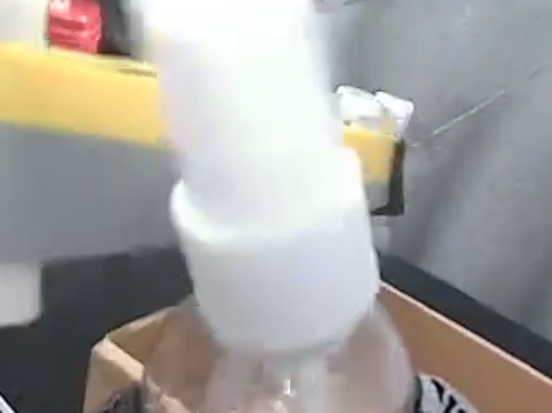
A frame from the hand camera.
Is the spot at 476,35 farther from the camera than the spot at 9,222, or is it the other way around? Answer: the spot at 476,35
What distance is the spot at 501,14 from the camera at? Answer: 59.0 cm
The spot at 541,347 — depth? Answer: 42.1 cm
